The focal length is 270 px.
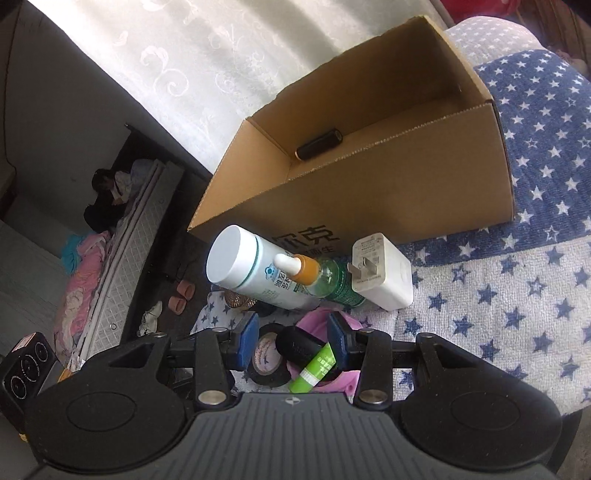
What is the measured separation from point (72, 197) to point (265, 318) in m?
3.670

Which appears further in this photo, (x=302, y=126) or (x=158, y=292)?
(x=158, y=292)

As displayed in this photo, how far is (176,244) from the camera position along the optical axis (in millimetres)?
2126

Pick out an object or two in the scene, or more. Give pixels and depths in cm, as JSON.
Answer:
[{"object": "open cardboard box", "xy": [388, 199], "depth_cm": 18.5}, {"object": "pink bowl", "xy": [314, 319], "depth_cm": 22.7}, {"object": "mattress", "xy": [126, 251], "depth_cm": 168.0}, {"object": "white plug adapter", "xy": [382, 275], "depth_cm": 16.5}, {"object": "white bottle", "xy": [251, 270], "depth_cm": 19.7}, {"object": "green tube", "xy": [314, 369], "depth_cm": 17.4}]

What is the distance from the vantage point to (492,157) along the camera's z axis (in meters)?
0.123

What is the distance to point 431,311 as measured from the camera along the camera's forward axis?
6.98 inches

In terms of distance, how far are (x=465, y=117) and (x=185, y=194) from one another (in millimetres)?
2526

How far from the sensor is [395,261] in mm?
181

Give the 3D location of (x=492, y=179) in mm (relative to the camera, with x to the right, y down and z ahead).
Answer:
(127, -46, 138)

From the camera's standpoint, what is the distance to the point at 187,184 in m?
2.336

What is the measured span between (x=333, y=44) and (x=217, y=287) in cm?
89.8

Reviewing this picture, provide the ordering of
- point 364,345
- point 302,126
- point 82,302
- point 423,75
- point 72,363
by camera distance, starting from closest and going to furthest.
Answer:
point 364,345 → point 423,75 → point 302,126 → point 72,363 → point 82,302

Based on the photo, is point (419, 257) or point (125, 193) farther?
point (125, 193)

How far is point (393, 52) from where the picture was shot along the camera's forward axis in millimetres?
250

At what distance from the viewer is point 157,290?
1.972 m

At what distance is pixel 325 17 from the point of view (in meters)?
0.701

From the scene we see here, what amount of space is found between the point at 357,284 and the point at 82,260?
2.453 m

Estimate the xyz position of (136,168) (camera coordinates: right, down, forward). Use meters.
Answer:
(-1.402, -0.753, 2.100)
